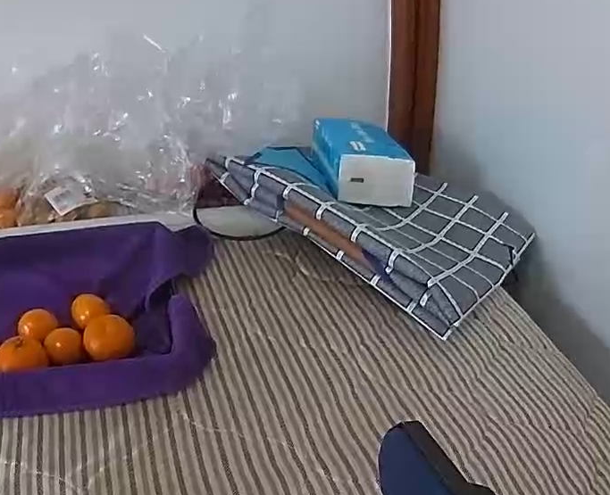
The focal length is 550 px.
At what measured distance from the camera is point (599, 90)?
486 millimetres

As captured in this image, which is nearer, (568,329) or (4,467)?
(4,467)

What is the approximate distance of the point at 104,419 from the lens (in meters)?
0.36

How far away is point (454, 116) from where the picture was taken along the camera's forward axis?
735 millimetres

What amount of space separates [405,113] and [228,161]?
332 millimetres

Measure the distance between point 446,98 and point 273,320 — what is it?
0.45 m

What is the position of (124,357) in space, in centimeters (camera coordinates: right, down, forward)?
(-13.6, 8.5, 39.8)

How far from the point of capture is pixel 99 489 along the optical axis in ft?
1.03

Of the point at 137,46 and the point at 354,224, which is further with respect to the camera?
the point at 137,46

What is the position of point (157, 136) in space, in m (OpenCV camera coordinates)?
(-0.154, -0.120, 0.565)

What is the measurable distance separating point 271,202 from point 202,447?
10.91 inches

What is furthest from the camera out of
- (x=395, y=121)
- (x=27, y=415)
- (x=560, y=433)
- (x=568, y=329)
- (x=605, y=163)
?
(x=395, y=121)

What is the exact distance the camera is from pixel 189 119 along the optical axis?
0.55m

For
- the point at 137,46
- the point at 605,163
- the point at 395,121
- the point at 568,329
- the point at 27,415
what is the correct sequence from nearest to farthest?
the point at 27,415 < the point at 605,163 < the point at 568,329 < the point at 137,46 < the point at 395,121

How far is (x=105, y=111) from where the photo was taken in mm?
592

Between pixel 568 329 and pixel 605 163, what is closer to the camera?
pixel 605 163

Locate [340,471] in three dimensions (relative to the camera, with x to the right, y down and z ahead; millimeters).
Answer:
(30, 148, 348)

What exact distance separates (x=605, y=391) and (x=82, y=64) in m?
0.71

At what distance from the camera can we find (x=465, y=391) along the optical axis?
1.392ft

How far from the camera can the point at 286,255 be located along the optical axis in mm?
574

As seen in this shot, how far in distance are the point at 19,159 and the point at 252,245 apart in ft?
0.99

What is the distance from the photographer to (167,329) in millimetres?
427

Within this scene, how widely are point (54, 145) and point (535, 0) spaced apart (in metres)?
0.58
